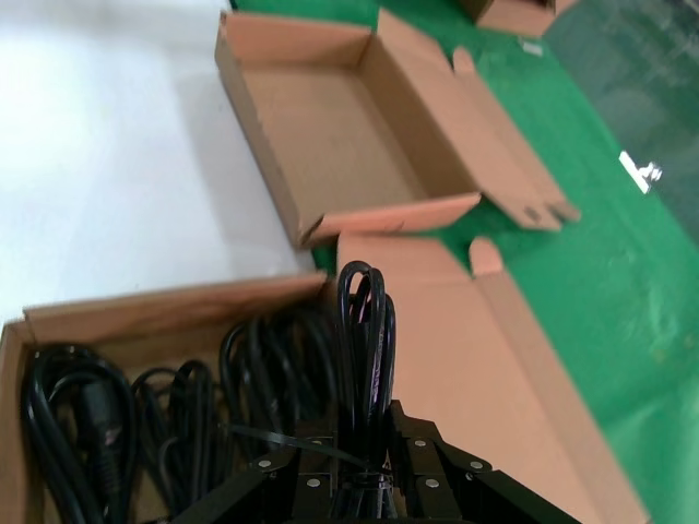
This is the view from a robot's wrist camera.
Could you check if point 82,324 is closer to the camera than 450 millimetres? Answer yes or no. Yes.
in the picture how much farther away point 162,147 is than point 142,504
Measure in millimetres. Measured from the camera, point 162,147 sits behind point 142,504 by 140 millimetres.
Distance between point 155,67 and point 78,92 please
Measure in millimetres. A straight line from point 155,67 to point 78,92 would be 81 millimetres long.
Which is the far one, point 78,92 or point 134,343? Checking point 78,92 against point 134,343, the farther from the camera turns out to be point 78,92.
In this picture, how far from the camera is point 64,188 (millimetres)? By my estimate, point 64,188 is 318 millimetres from the camera.
